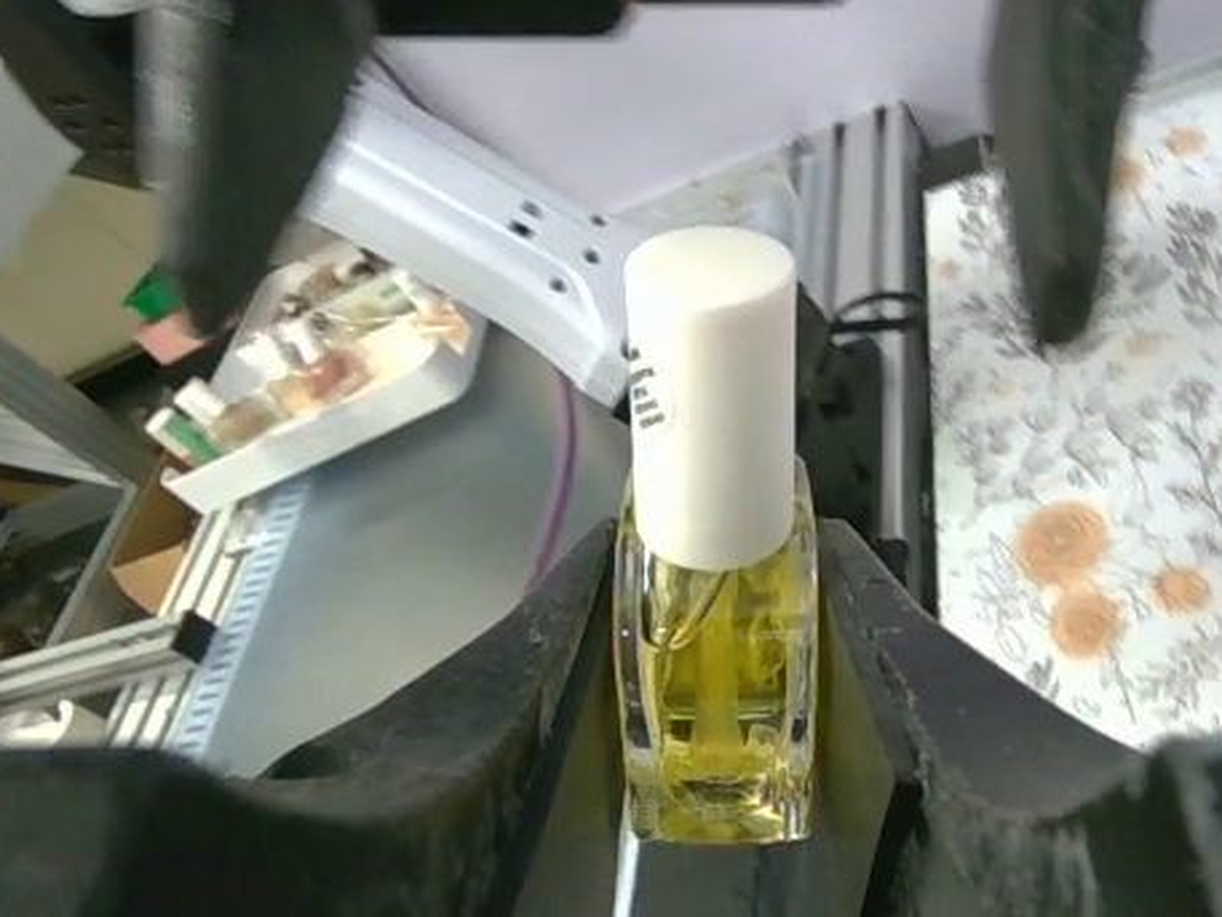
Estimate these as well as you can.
- What's the minimum gripper opening that fits around the white cap at column 704, row 274 in cm?
- 1.5 centimetres
- Longest visible extent of the white cap at column 704, row 274 in cm?
- 3.2 centimetres
- how wide the bottle at column 720, row 530 is in cm?
- 2.0 centimetres
- Estimate the distance from the camera to the white cap at column 704, row 274. (Unit: cm)
- 10.1 centimetres
